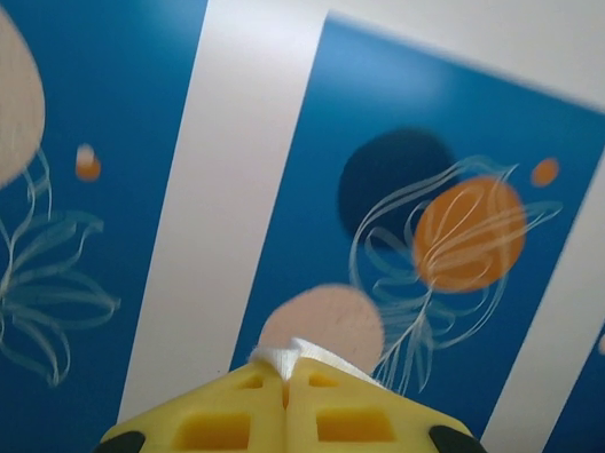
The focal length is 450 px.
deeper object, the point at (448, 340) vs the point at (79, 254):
point at (448, 340)
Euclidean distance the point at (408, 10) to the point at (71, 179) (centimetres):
41
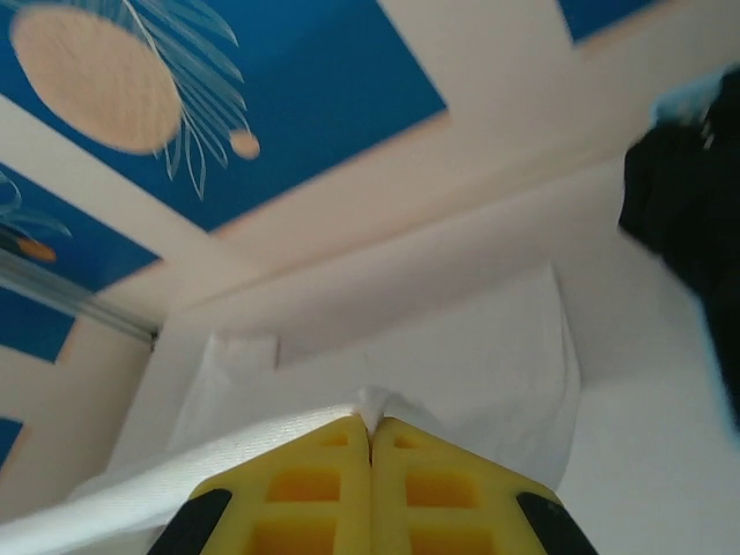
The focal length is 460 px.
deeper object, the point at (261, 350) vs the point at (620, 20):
point at (261, 350)
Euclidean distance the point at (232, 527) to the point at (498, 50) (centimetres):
45
